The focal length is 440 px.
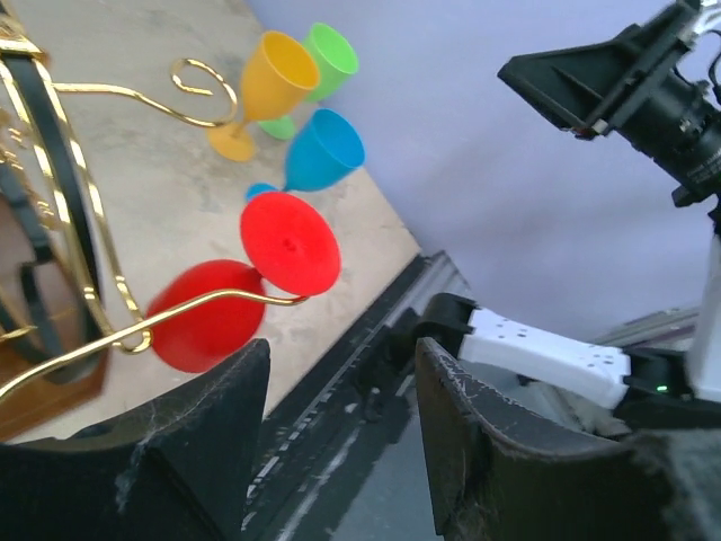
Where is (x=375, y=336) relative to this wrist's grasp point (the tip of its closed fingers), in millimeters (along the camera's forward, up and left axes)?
(531, -71, -23)

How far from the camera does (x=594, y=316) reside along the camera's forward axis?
0.81 meters

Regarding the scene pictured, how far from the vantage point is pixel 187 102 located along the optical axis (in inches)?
24.11

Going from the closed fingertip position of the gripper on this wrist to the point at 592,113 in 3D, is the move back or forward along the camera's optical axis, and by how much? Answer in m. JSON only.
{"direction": "forward", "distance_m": 0.190}

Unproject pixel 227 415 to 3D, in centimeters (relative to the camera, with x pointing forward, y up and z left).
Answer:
(10.0, -3.2, 3.2)

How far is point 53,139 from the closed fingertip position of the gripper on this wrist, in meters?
0.15

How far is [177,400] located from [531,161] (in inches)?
29.38

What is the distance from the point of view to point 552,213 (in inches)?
29.79

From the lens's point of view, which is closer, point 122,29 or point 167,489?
point 167,489

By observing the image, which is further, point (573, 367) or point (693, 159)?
point (573, 367)

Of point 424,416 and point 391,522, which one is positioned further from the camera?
point 391,522

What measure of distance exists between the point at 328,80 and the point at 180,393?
23.02 inches

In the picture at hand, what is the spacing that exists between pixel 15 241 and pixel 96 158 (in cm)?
14.0

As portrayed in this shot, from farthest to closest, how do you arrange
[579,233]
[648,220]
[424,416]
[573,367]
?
[579,233] > [648,220] > [573,367] > [424,416]

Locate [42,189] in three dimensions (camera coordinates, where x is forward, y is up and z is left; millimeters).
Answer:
(436, 85, 326)

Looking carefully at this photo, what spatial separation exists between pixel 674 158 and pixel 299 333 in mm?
448

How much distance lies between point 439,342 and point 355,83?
0.52m

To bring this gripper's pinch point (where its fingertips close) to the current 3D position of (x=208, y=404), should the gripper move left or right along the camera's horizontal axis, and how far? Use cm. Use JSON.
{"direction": "left", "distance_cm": 2.4}

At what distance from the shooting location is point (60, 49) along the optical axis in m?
0.51

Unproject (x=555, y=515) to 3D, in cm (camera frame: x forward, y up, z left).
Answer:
(5.1, -2.9, -2.3)

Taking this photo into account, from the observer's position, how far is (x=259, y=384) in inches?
5.22

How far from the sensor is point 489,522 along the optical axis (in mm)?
66

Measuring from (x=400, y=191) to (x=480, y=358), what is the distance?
424 millimetres

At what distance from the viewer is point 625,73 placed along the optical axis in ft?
1.06

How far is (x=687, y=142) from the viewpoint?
341 millimetres

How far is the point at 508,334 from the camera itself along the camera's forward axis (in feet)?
1.81

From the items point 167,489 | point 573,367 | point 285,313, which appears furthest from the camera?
point 285,313
